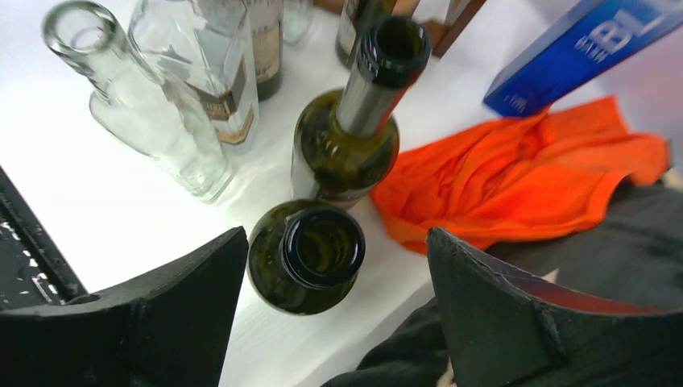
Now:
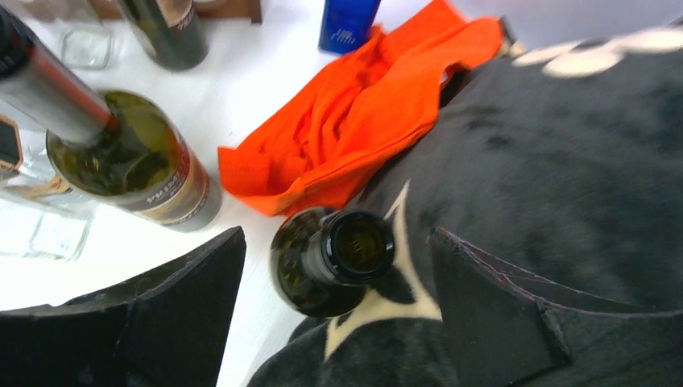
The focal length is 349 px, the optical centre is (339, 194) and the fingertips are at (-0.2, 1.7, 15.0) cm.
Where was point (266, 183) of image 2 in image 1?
[401, 207]
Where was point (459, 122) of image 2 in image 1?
[633, 239]
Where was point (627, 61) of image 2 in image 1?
out of view
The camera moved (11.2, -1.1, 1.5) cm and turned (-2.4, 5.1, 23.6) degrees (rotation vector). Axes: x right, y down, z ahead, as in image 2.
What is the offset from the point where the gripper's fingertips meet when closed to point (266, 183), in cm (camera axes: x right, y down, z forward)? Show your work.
Match in image 1: (401, 207)
Lens distortion: small
Corrected for the turn = (401, 207) rotated by (2.4, -5.1, -23.6) degrees = (367, 173)
Shift in x = 367 - 266 = 101 px
Pixels from centre = 367 - 339 = 28 px
Depth = (focal length * move right - pixels from centre * move ahead) / shift = (349 * 11.2 - 28 * 1.5) / 101 = (3908.8 - 42) / 101 = 3866.8 / 101 = 38.3 cm
Right of the camera = (x - centre x) * depth / focal length = (266 - 339) * 38.3 / 349 = -8.0 cm
Down from the camera = (y - centre y) * depth / focal length = (183 - 194) * 38.3 / 349 = -1.2 cm
From the fingertips = (right, down, depth) - fingertips = (-8.0, -1.2, 38.3) - (-0.2, 1.7, 15.0) = (-7.8, -2.9, 23.3) cm
Would the fingertips close on that exact spot? no
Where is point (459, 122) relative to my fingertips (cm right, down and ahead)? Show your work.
Match in image 1: (633, 239)
Lens distortion: small
Corrected for the turn = (633, 239) rotated by (2.4, -5.1, -23.6) degrees = (576, 115)
Shift in x = 576 - 459 = 117 px
Pixels from centre = 576 - 339 = 237 px
Depth = (focal length * move right - pixels from centre * move ahead) / shift = (349 * 11.2 - 237 * 1.5) / 117 = (3908.8 - 355.5) / 117 = 3553.3 / 117 = 30.4 cm
Right of the camera = (x - centre x) * depth / focal length = (459 - 339) * 30.4 / 349 = 10.5 cm
Down from the camera = (y - centre y) * depth / focal length = (122 - 194) * 30.4 / 349 = -6.3 cm
From the fingertips = (right, down, depth) - fingertips = (10.5, -6.3, 30.4) - (-0.2, 1.7, 15.0) = (10.7, -8.0, 15.4) cm
Would the fingertips close on that exact spot? no
